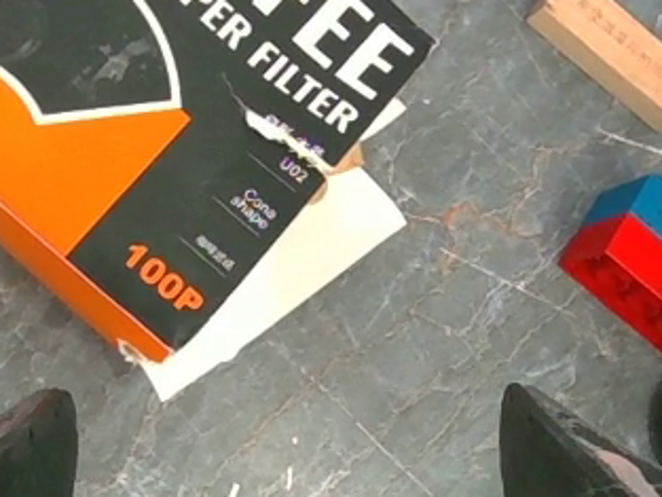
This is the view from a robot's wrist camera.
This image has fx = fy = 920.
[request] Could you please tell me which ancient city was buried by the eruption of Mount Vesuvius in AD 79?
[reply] Pompeii
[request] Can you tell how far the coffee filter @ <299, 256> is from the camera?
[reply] The depth is 321mm.
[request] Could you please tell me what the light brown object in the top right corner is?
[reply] A wooden block
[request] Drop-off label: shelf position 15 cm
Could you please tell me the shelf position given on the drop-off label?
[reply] 15 cm
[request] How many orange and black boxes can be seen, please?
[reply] There is one orange and black box.
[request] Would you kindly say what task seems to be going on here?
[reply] A gripper seems to be moving over a surface to pick up one of the items on it.
